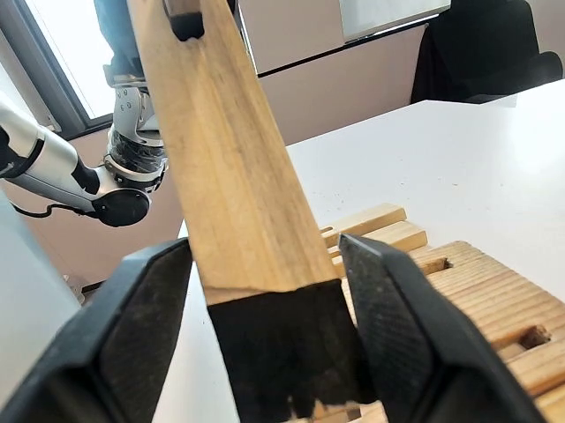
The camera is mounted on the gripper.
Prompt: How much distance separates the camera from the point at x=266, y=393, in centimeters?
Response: 8.0

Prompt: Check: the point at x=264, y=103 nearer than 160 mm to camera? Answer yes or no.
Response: Yes

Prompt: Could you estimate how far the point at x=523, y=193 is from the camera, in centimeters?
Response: 33.3

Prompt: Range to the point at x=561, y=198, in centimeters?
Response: 30.5

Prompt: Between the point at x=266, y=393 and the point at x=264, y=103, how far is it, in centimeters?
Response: 10.3

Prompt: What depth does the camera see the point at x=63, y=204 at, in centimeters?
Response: 35.8

